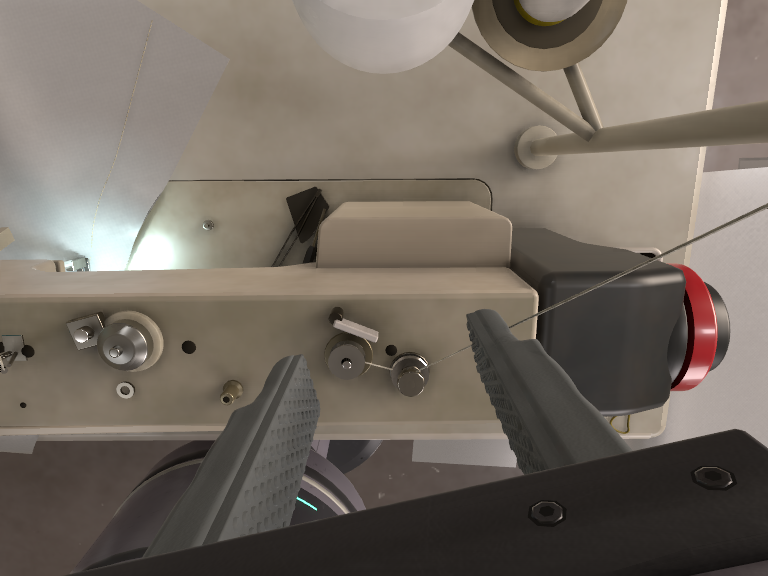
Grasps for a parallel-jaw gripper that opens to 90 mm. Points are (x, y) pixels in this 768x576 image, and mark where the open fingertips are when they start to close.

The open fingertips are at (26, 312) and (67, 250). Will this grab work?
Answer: No

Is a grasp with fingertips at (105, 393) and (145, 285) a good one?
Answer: Yes

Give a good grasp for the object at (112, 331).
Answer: [[101, 389], [136, 285]]

